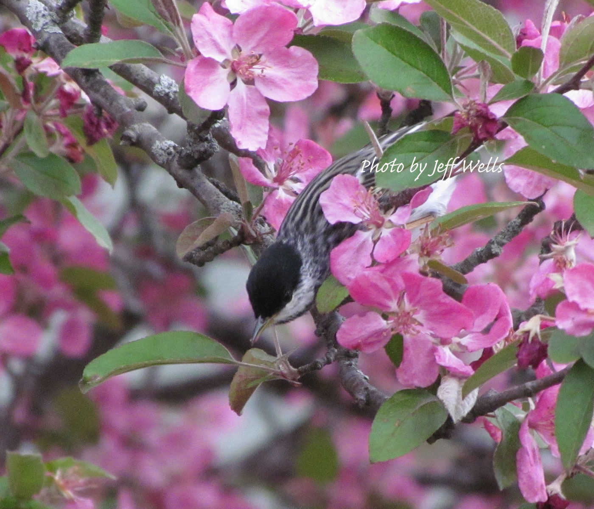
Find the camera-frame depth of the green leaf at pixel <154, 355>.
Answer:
The green leaf at pixel <154, 355> lies at roughly 34.9 cm from the camera.
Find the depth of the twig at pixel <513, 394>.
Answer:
The twig at pixel <513, 394> lies at roughly 33.6 cm from the camera.
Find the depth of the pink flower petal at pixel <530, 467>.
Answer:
The pink flower petal at pixel <530, 467> lies at roughly 34.4 cm from the camera.
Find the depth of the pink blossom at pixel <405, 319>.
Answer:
The pink blossom at pixel <405, 319> lies at roughly 34.7 cm from the camera.
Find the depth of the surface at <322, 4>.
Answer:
The surface at <322, 4> lies at roughly 35.7 cm from the camera.
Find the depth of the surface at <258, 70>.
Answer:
The surface at <258, 70> lies at roughly 36.3 cm from the camera.
